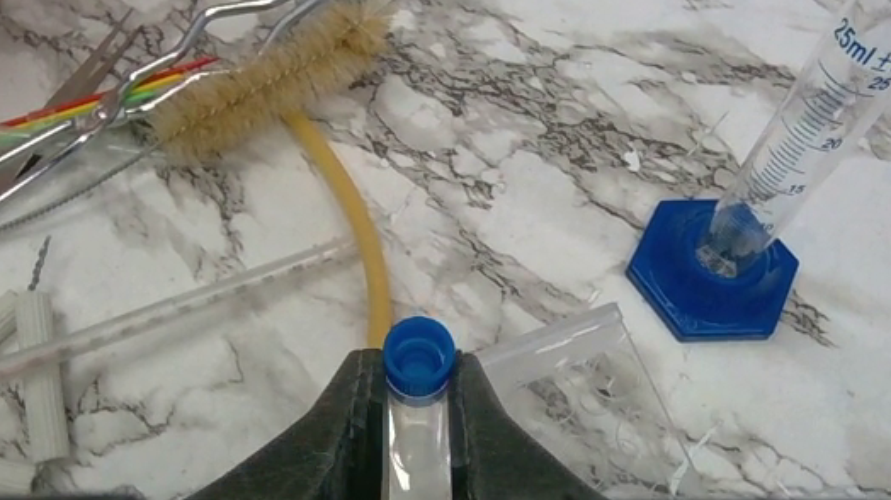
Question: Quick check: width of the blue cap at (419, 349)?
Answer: Probably around 0.5in.

